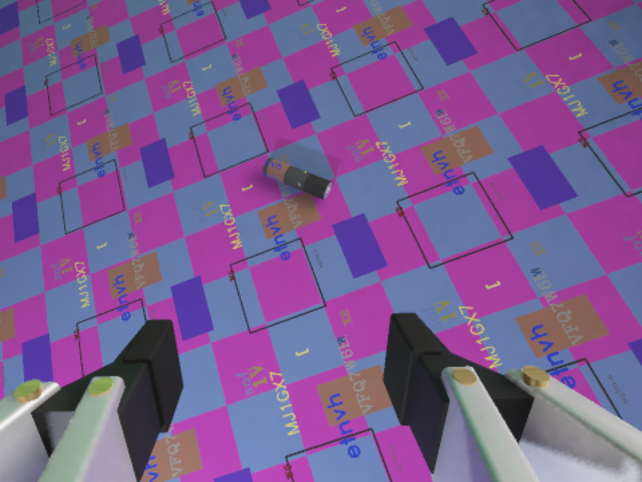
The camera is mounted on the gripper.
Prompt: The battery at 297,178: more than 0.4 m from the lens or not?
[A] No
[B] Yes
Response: A

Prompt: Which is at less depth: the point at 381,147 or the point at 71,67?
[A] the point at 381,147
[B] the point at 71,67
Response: A

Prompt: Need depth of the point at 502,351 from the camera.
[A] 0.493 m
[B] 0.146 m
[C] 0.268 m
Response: C

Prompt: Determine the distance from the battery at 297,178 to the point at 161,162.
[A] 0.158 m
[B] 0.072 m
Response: A

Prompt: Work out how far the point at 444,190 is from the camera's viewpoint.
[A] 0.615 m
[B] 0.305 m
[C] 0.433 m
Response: B

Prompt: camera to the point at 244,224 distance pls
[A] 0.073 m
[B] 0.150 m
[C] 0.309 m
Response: C

